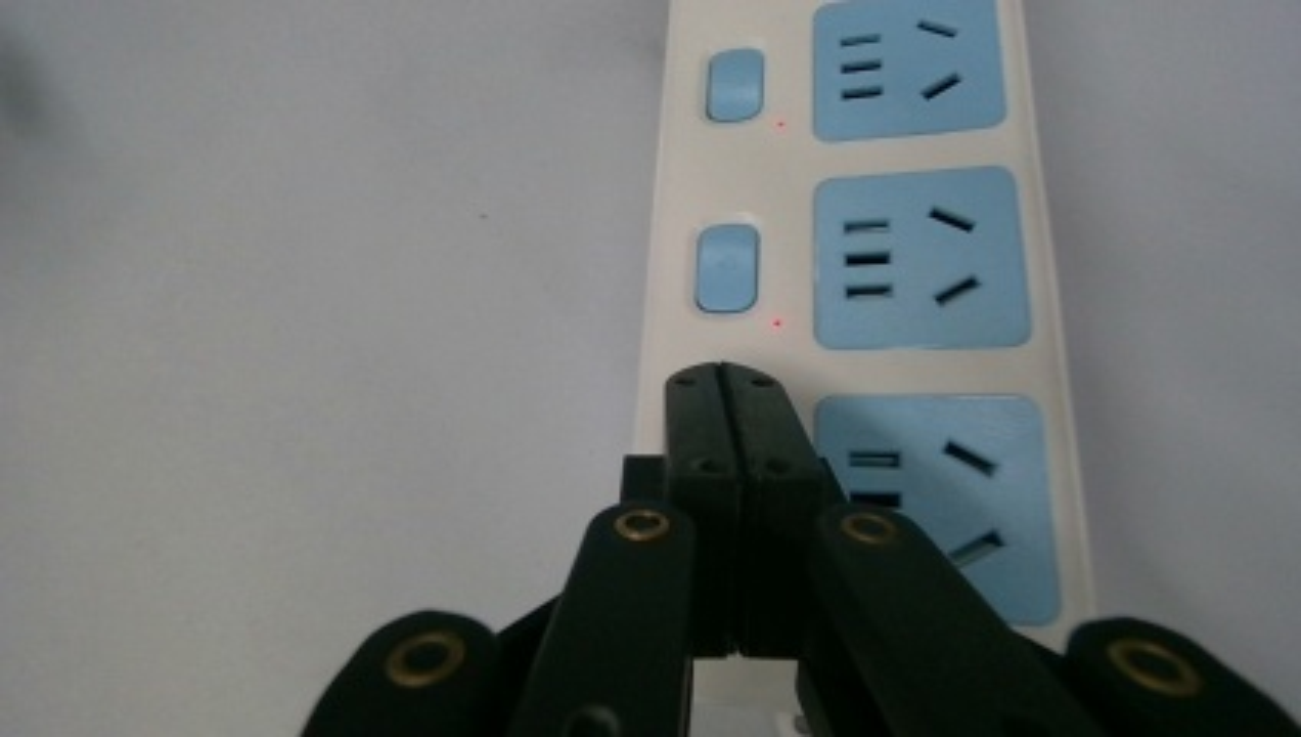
The small blue switch at <734, 87> sits 14 cm from the camera.
The small blue switch at <734, 87> measures 1 cm across.
The estimated depth of the white power strip at <851, 237> from the camera is 12 cm.
